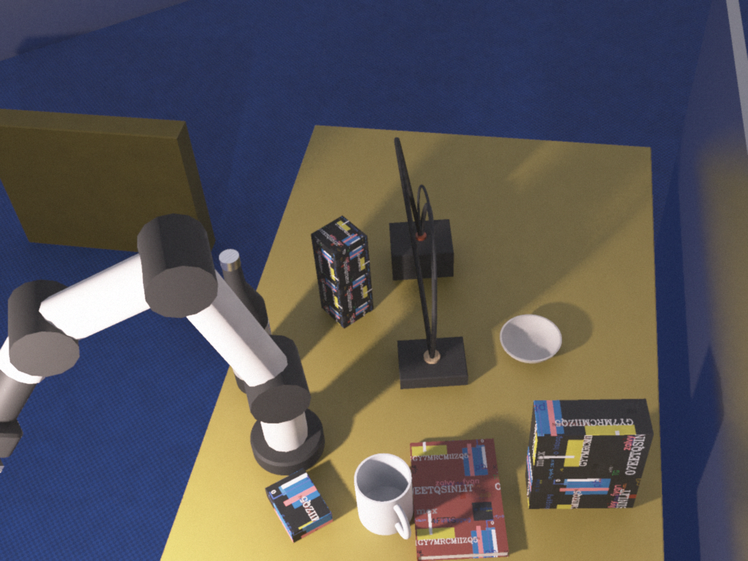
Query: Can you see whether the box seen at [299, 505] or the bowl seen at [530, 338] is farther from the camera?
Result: the bowl
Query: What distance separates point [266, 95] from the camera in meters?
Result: around 3.68 m
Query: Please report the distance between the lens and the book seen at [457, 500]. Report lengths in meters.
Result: around 1.42 m
